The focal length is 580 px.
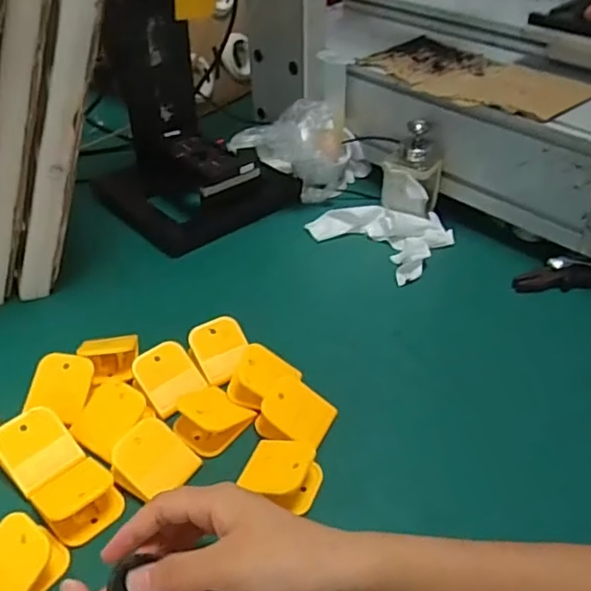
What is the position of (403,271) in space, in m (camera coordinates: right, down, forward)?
(0.113, -0.026, 0.610)

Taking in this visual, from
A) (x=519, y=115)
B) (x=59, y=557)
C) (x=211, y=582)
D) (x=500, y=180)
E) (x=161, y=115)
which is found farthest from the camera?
(x=161, y=115)

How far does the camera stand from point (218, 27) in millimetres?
712

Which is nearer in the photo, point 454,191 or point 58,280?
point 58,280

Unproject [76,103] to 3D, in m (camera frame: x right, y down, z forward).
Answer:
(-0.181, -0.159, 0.482)

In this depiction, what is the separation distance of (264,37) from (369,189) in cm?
23.9

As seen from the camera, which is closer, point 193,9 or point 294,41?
point 193,9

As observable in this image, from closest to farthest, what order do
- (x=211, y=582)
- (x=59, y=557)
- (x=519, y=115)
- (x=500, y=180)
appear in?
(x=211, y=582) < (x=59, y=557) < (x=519, y=115) < (x=500, y=180)

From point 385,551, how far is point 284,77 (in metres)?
0.63

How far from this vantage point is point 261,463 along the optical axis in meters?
0.43

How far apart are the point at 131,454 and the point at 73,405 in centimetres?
8.1

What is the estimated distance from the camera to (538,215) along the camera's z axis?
0.62m

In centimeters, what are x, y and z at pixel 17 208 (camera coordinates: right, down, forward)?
(-25.1, -7.9, 52.6)

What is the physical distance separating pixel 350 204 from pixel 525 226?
19.8cm

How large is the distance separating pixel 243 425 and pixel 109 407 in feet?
0.35

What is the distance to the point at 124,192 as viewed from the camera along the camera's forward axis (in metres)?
0.70

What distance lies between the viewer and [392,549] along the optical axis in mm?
287

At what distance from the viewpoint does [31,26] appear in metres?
0.44

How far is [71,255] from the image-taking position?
0.62 m

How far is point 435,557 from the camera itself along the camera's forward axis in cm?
29.6

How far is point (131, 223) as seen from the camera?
671 mm

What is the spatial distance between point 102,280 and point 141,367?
0.571 feet

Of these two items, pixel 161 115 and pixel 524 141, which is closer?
pixel 524 141
